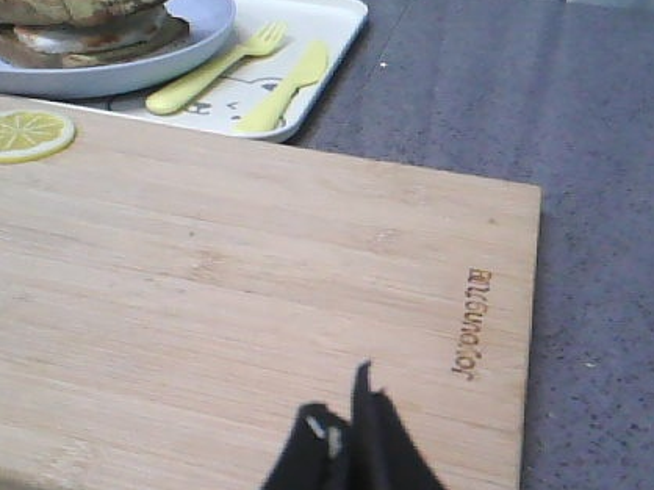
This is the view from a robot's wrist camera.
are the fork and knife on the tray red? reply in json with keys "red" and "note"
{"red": false, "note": "the fork and knife are yellow"}
How far are the point at 564,288 and the point at 523,338 from each other? [cm]
They're about 6.7 cm apart.
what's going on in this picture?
a dark gripper is over a light wooden board with a citrus slice on it, and behind it there's a tray with a plate of food and some utensils, all on a speckled grey surface.
Give the depth of the point at 485,431 relative to the camera. [cm]
It's roughly 27.1 cm from the lens.
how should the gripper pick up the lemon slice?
pinch it gently by the rind
whether the point at 227,359 is farther from the viewer than the point at 564,288
Reply YES or NO.
NO
Estimate depth: the point at 222,113. [cm]
About 49.6 cm.
